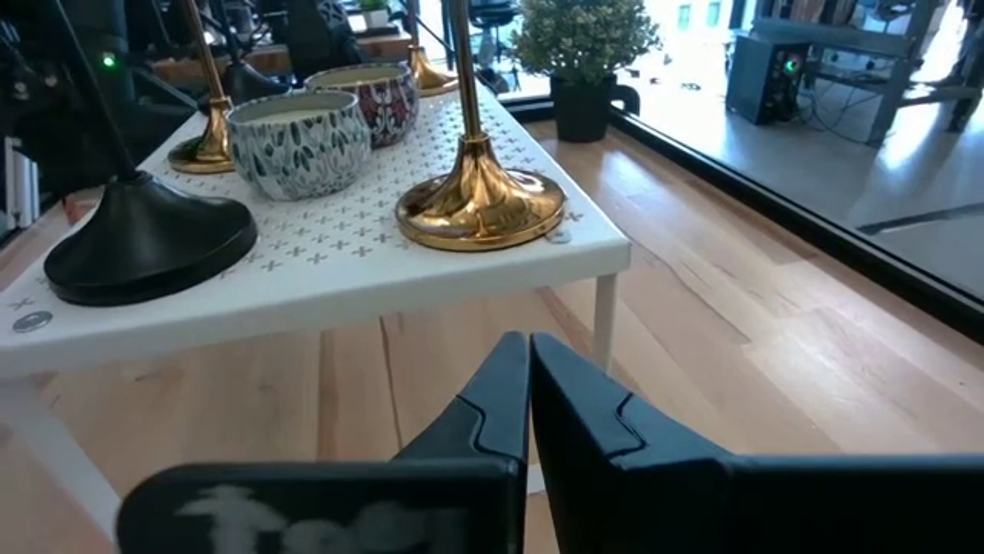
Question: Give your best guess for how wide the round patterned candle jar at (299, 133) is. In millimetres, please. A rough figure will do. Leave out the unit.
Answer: 56

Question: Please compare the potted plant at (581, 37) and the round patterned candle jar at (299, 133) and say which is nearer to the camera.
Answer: round patterned candle jar

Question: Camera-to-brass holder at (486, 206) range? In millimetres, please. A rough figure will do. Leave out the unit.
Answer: 176

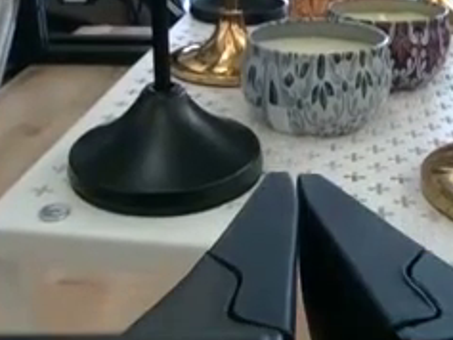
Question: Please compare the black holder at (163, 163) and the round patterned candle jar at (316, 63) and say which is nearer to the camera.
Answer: black holder

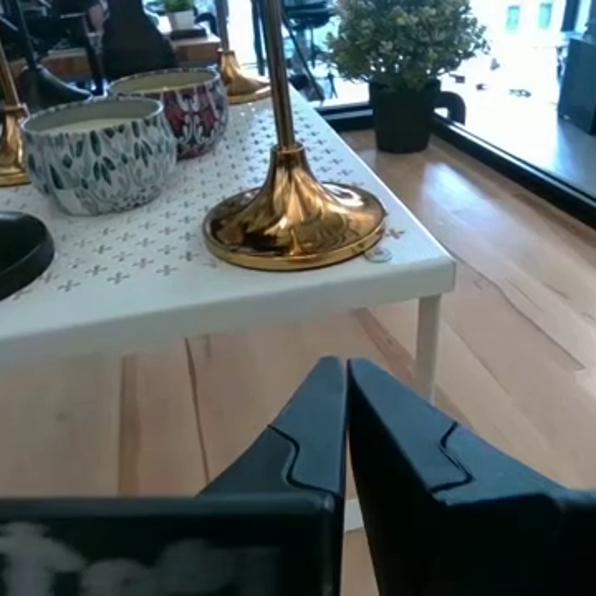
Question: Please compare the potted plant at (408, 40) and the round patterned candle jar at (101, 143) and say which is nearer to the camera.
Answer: round patterned candle jar

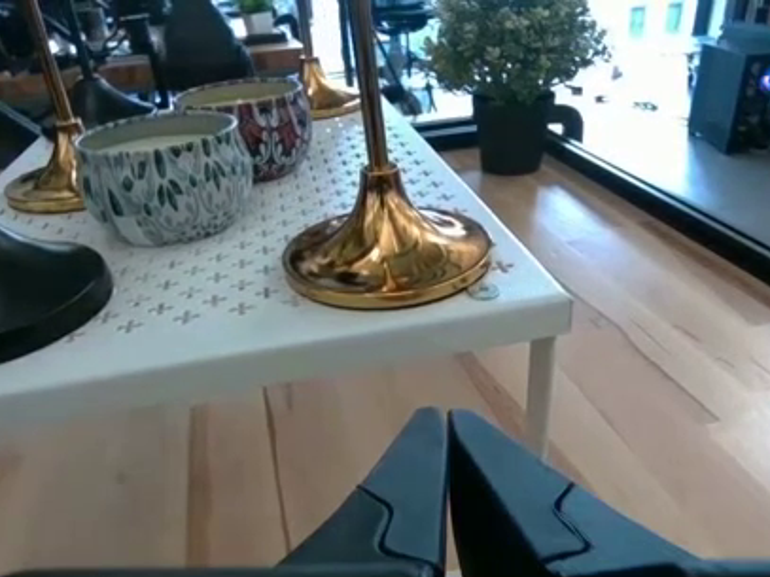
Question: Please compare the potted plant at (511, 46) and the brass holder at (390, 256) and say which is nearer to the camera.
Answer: brass holder

